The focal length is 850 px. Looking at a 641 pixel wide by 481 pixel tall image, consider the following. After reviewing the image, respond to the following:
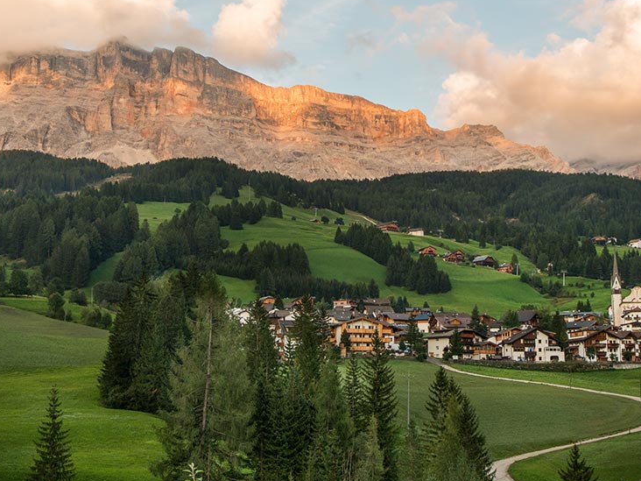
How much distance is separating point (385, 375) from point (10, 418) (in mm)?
32721

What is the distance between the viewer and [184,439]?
179ft

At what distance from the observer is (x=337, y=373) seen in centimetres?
7232

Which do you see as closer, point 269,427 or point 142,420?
point 269,427

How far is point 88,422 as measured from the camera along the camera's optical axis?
251ft

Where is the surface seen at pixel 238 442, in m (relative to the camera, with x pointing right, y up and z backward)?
(-5.21, -13.06, -55.57)

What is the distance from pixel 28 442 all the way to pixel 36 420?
6748mm

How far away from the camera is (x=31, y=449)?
65672 millimetres

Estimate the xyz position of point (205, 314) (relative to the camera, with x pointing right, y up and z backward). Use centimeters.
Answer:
(-756, -495, -5720)

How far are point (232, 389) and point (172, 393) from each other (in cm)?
383

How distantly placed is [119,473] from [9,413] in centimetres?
1989

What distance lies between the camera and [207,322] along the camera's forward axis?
57.0 m

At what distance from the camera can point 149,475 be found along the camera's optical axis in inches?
2449

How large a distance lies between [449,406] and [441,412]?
427 inches

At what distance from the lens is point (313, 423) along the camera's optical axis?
66.9 meters

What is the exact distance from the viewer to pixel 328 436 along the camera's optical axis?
208 ft

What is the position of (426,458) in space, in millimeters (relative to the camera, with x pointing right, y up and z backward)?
(7925, -16299, -63276)

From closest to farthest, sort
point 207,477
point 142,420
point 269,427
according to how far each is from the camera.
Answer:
point 207,477 < point 269,427 < point 142,420

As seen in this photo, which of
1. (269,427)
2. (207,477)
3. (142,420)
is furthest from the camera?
(142,420)

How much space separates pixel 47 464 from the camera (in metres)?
49.7

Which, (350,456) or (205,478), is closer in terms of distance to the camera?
(205,478)

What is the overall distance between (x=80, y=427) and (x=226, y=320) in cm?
2389
